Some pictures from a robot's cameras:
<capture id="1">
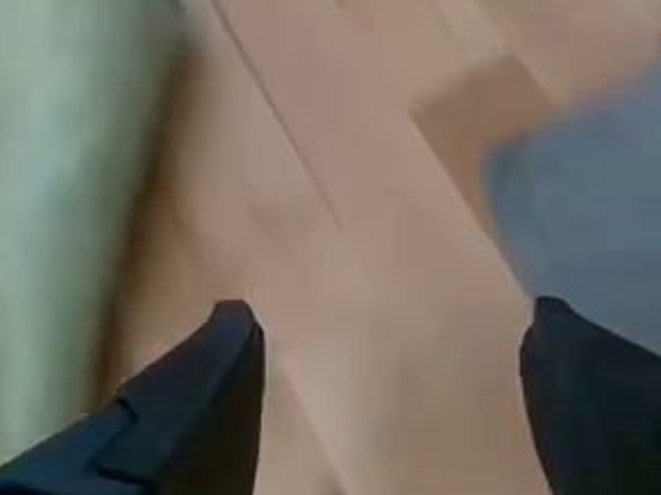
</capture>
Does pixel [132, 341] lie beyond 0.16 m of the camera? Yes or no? Yes.
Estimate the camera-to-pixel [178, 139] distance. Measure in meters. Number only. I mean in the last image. 0.293
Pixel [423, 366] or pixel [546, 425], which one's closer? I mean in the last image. pixel [546, 425]
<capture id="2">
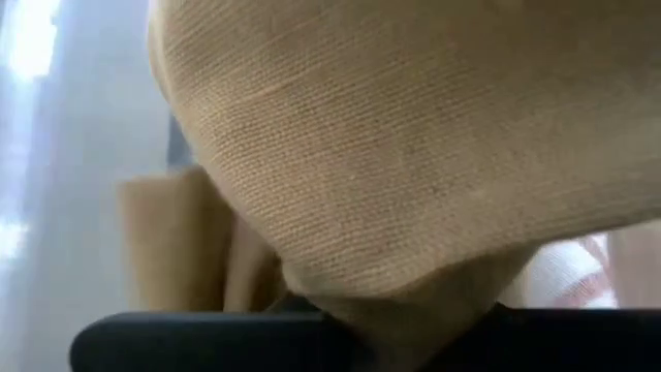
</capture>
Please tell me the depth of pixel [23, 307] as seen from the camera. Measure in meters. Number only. 0.241
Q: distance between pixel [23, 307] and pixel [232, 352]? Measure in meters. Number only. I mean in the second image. 0.304
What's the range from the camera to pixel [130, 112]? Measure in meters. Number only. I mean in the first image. 0.261
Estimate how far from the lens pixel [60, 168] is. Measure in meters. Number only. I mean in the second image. 0.254
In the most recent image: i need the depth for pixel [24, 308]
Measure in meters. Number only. 0.241
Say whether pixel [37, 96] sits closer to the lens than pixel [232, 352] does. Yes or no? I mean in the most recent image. No.
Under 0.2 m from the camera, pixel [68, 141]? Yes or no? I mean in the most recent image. No.
